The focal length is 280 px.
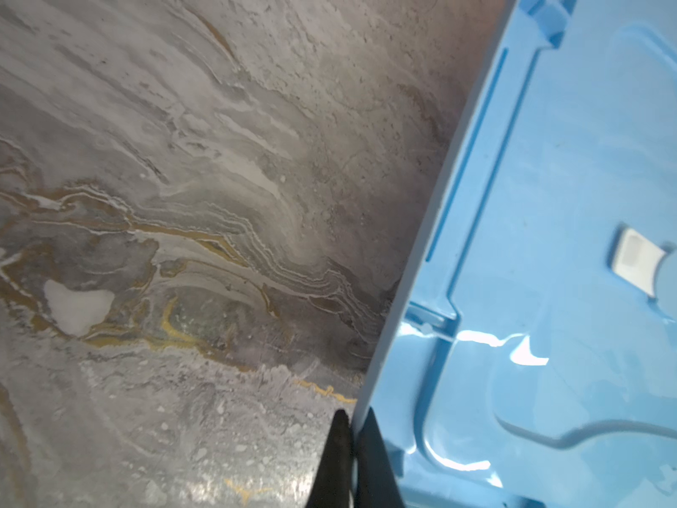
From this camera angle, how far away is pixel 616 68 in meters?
0.113

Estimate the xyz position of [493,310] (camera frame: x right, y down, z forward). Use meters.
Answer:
(0.057, 0.020, 0.101)

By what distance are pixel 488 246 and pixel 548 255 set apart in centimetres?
2.8

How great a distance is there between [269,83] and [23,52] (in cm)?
8.3

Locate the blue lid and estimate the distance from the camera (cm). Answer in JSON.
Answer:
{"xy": [592, 263], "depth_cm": 11.1}

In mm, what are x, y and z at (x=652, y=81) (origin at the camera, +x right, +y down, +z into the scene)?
(135, -70, 118)

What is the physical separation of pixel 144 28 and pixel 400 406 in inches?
6.45

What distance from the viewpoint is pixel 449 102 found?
150 millimetres

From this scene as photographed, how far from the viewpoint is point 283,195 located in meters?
0.129

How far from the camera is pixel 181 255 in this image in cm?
12.0

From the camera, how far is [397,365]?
95 mm

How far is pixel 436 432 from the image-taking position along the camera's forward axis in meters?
0.098

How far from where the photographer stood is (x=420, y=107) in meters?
0.146

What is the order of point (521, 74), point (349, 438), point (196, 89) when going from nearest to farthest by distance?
point (349, 438) < point (521, 74) < point (196, 89)

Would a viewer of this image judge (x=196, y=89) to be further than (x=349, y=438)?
Yes

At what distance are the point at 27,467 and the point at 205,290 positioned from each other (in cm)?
8.4

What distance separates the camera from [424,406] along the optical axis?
98mm
